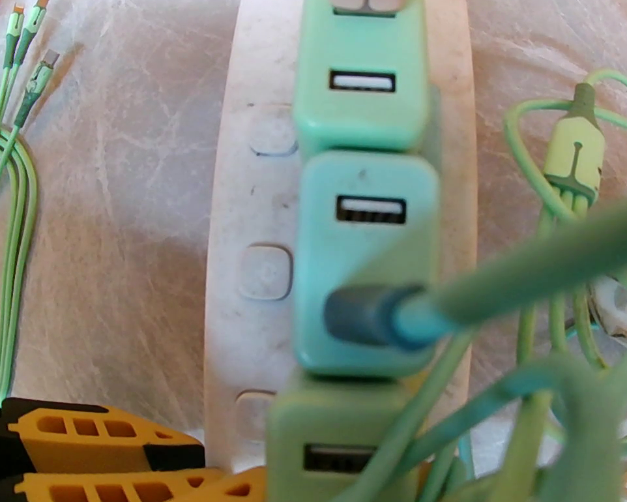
Looking at the point at (416, 47) and the point at (174, 233), the camera sits closer to the point at (416, 47).
The estimated depth of the point at (272, 292) from the camera is five inches.
From the viewpoint of this photo, the point at (83, 315) is six inches away.
The actual distance between the point at (83, 315) and the point at (174, 233) is close to two inches.
Between the point at (391, 375) and the point at (66, 118), the one that comes first in depth is the point at (391, 375).
As far as I can tell, the point at (137, 74) is seven inches from the camera.
